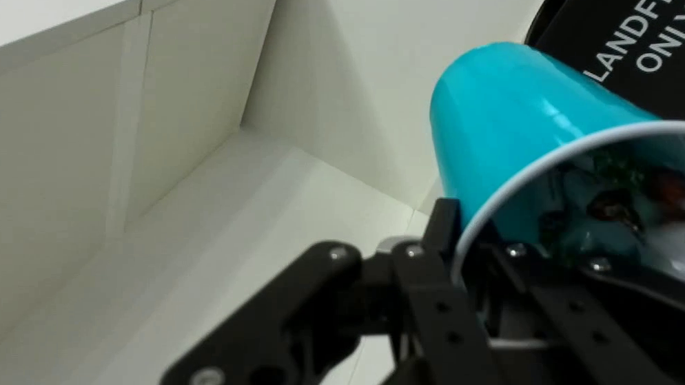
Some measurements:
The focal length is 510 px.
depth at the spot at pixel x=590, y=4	15.2 in
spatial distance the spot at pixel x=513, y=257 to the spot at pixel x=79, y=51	15.3 in
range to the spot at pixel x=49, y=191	18.2 in
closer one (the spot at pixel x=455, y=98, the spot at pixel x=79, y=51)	the spot at pixel x=455, y=98
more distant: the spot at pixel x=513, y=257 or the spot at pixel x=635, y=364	the spot at pixel x=513, y=257
